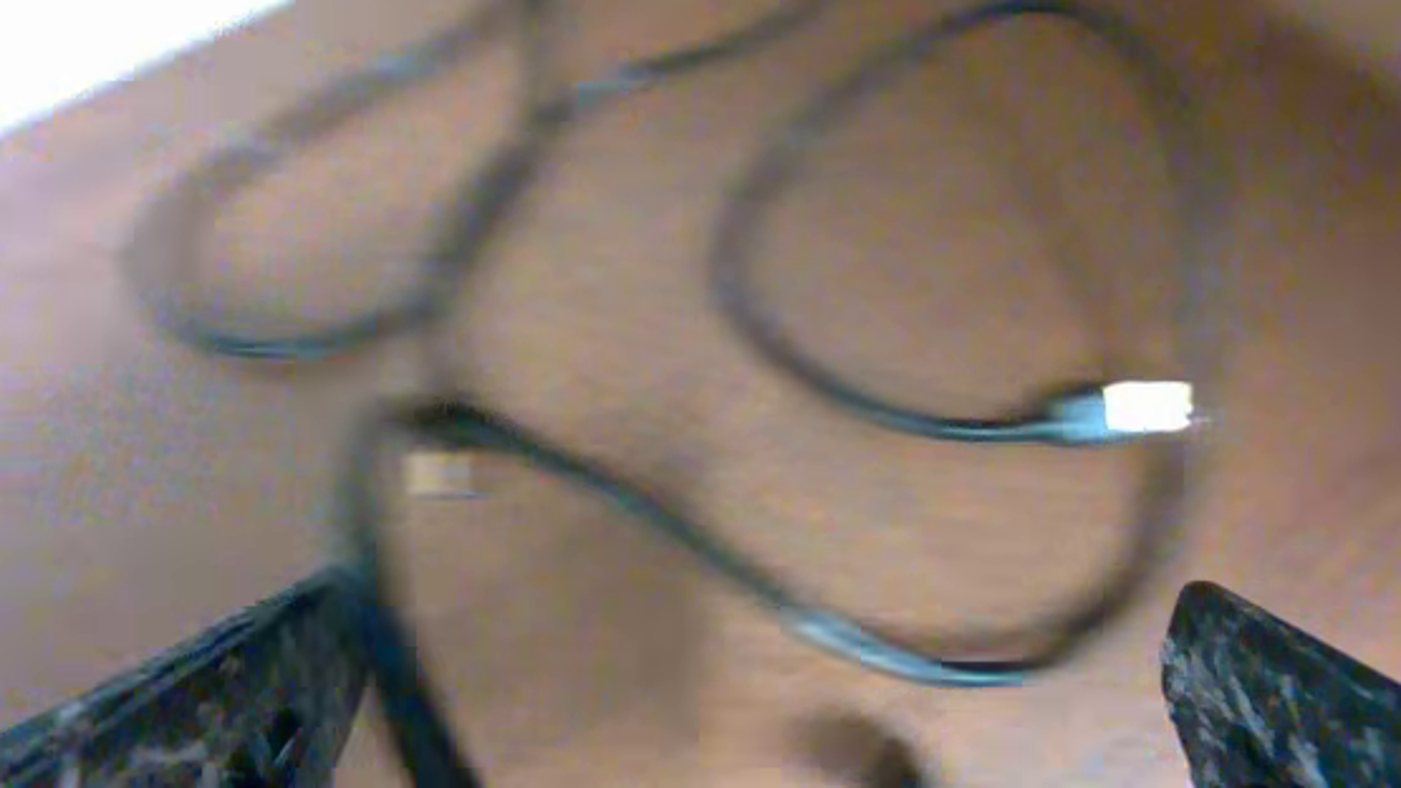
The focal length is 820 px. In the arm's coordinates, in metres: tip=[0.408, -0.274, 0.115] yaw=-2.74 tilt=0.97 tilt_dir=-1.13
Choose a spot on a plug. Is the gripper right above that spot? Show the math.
Plug: pixel (1139, 412)
Where the gripper would land: (806, 729)
Offset right in the image ≈ 0.097 m
Offset up in the image ≈ 0.080 m
Image right, in the arm's axes = (cos(yaw), sin(yaw)) = (cos(-2.74), sin(-2.74)) = (-0.920, -0.391)
Image up, in the arm's axes = (-sin(yaw), cos(yaw)) = (0.391, -0.920)
Move = offset right · image right + offset up · image up = 0.097 · (-0.920, -0.391) + 0.080 · (0.391, -0.920) = (-0.058, -0.112) m
Target = tip + move = (0.408, -0.274) + (-0.058, -0.112) = (0.350, -0.386) m
Distance to move = √((-0.058)² + (-0.112)²) = 0.126 m
Lined up (within 0.02 m)? 0.126 ≥ 0.02, so no
